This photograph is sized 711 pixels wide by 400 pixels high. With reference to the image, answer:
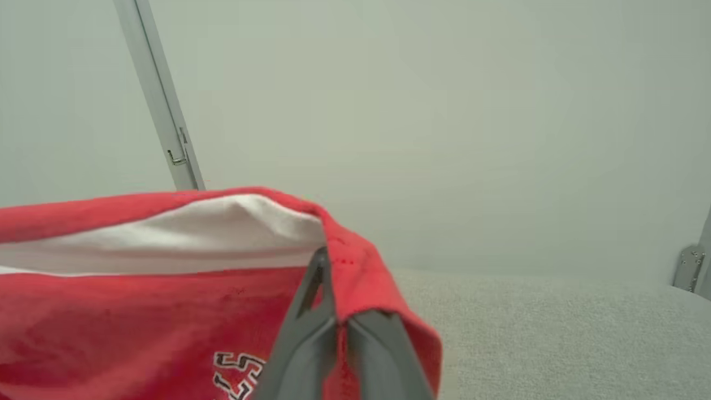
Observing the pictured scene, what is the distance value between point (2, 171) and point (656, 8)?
1316 mm

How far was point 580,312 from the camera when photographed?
384 mm

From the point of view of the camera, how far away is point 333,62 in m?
0.662

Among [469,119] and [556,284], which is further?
[469,119]

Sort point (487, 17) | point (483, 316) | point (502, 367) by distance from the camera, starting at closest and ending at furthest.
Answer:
point (502, 367) → point (483, 316) → point (487, 17)

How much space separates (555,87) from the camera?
1.997ft

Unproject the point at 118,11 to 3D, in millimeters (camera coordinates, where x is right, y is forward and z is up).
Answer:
(-417, 693, 331)

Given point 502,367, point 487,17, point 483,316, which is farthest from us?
point 487,17

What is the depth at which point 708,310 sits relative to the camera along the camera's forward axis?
38.6 centimetres

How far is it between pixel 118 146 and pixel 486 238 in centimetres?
75.5

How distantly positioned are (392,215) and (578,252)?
1.047 feet

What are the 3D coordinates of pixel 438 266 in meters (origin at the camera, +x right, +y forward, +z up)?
(0.157, 0.774, -0.128)

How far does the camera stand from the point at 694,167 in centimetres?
61.1

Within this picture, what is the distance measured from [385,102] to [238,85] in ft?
0.862

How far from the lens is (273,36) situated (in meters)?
0.666

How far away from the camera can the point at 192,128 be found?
0.770m

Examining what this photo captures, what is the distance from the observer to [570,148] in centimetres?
63.9

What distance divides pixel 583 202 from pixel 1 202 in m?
1.293

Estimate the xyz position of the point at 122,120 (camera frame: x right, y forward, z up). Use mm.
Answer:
(-468, 785, 159)

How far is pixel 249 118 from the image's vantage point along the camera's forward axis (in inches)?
28.97

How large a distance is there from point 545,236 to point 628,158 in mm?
169

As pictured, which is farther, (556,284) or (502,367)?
(556,284)
